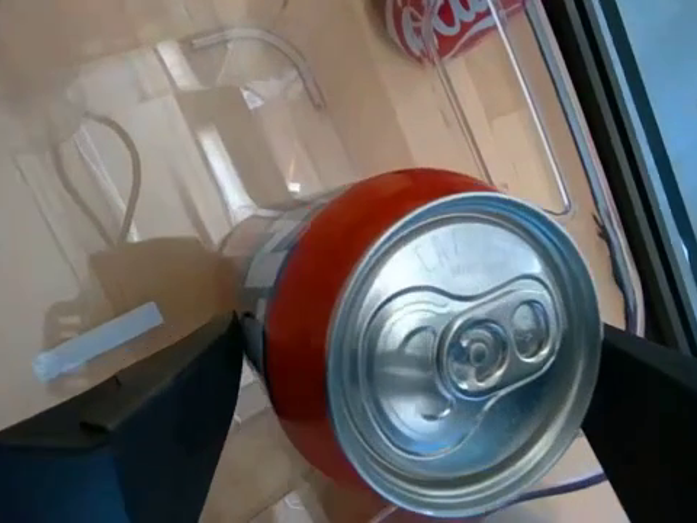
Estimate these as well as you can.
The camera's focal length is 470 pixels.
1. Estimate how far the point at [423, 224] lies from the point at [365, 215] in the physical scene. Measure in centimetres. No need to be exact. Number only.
1
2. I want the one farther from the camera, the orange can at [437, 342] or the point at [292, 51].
point at [292, 51]
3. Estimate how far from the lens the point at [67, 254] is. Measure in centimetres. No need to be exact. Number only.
17
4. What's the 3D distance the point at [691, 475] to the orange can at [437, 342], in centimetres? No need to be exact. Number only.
4
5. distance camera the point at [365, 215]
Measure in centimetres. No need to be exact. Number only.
8
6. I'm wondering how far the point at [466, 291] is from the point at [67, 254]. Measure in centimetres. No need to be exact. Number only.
15
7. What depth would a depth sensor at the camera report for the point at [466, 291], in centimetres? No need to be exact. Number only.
8
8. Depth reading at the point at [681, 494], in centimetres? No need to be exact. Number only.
7
